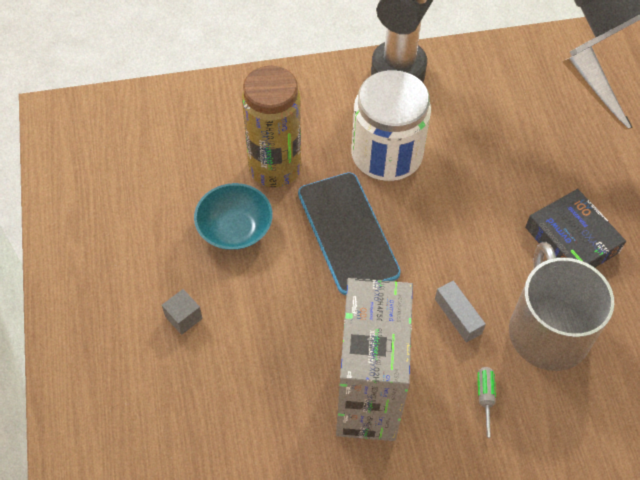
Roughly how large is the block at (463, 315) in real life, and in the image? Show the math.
Actual span: about 6.4 cm
Edge pixels: (442, 286), (477, 335)
Apparent span = sqrt((477 - 442)^2 + (335 - 286)^2) = 60 px
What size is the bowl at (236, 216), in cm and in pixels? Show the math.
Actual span: about 8.8 cm
Edge pixels: (194, 216), (272, 216)
Apparent span = 272 - 194 = 78 px
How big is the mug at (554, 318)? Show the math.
Actual span: about 11.9 cm
Edge pixels: (532, 364), (583, 262)
Apparent span = sqrt((583 - 532)^2 + (364 - 262)^2) = 114 px
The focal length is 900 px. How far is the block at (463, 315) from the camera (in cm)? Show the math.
Depth = focal length * actual span / apparent span = 900 * 6.4 / 60 = 96.0 cm
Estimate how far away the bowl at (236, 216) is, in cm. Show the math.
Depth = focal length * actual span / apparent span = 900 * 8.8 / 78 = 101.5 cm
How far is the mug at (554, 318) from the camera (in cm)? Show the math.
Depth = focal length * actual span / apparent span = 900 * 11.9 / 114 = 93.9 cm
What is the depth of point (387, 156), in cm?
102.7
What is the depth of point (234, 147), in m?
1.10
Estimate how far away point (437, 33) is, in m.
2.49
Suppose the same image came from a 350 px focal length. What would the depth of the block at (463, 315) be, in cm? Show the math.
Depth = focal length * actual span / apparent span = 350 * 6.4 / 60 = 37.3 cm
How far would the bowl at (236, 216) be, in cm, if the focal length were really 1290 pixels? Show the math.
Depth = focal length * actual span / apparent span = 1290 * 8.8 / 78 = 145.5 cm
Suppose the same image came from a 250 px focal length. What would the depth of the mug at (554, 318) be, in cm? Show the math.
Depth = focal length * actual span / apparent span = 250 * 11.9 / 114 = 26.1 cm
